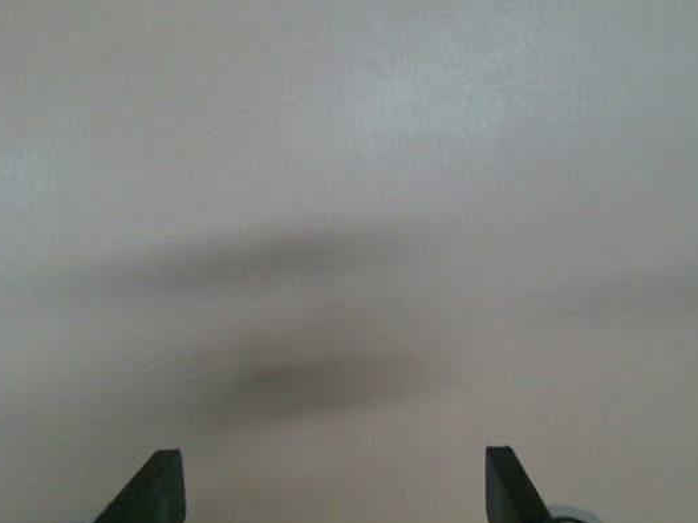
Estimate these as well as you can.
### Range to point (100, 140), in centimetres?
31.9 centimetres

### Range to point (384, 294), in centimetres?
33.0 centimetres

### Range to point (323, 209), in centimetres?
32.2 centimetres

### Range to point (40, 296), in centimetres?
33.9 centimetres

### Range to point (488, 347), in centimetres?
33.4 centimetres

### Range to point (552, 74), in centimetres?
30.2 centimetres

